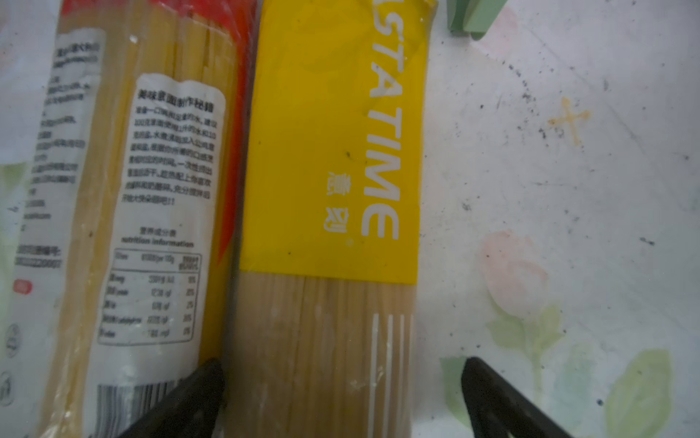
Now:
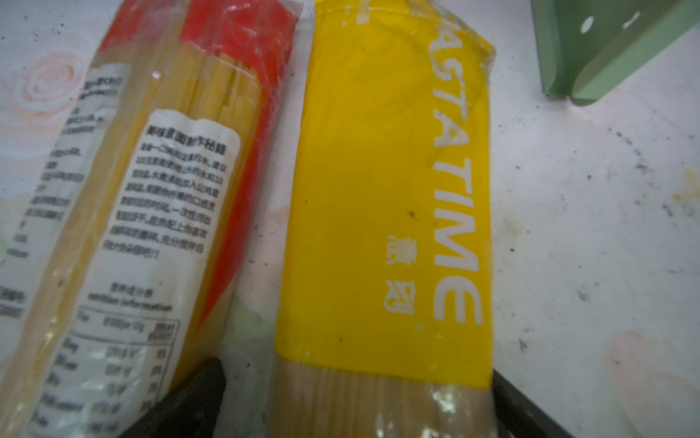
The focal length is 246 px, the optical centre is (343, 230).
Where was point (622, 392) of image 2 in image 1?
[489, 278]
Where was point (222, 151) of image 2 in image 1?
moved
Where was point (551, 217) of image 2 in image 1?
[445, 143]
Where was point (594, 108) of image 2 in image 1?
[492, 42]
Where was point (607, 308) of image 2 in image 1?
[485, 215]
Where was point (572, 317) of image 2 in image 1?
[456, 224]
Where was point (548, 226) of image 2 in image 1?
[442, 151]
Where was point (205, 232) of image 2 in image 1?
moved
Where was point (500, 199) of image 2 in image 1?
hidden
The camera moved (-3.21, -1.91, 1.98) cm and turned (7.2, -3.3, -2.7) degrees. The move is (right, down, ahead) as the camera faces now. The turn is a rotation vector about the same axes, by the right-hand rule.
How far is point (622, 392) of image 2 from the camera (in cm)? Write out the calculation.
Same point in image 1: (489, 278)
Lens distortion: small, but non-square pixels can throw off triangulation
Estimated depth ≈ 10.0 cm
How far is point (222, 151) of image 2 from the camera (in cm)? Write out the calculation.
Same point in image 1: it moved, so can't triangulate
Estimated depth ≈ 8.8 cm
